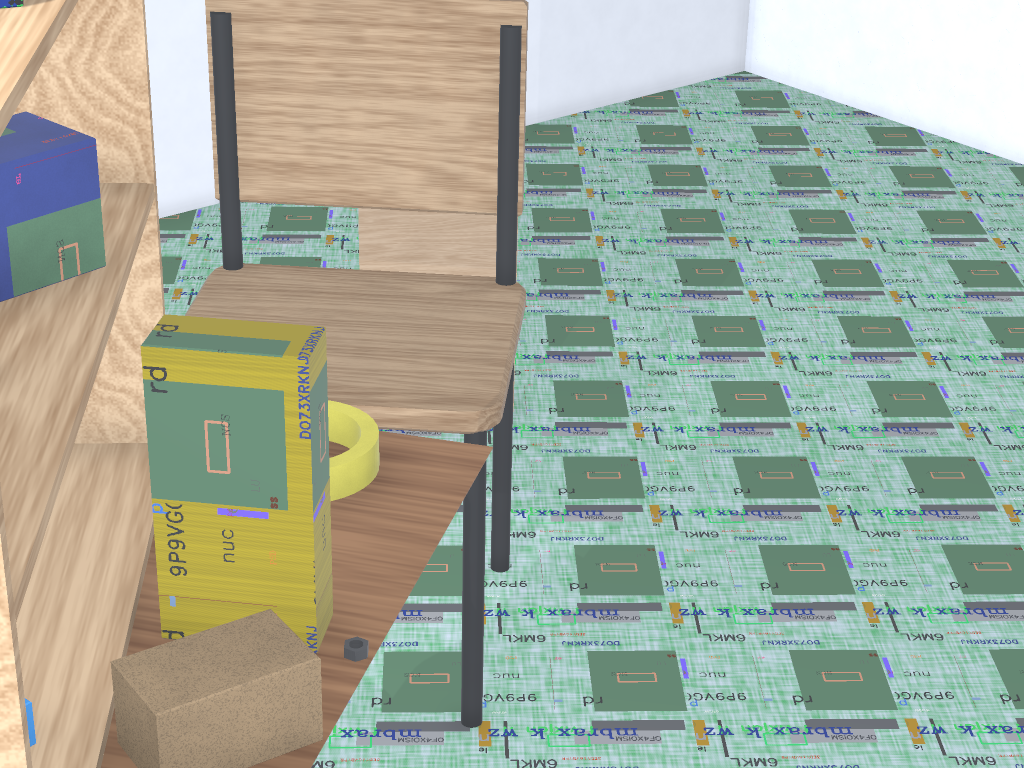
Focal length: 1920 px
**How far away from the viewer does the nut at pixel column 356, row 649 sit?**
Somewhere near 1.042 meters.

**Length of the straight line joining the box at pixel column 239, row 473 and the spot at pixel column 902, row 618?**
Somewhere around 1.888 meters.

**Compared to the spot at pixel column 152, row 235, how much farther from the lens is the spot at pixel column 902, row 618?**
I'd say 1.555 meters.

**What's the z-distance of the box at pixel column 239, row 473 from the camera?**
The box at pixel column 239, row 473 sits about 1.005 meters away.

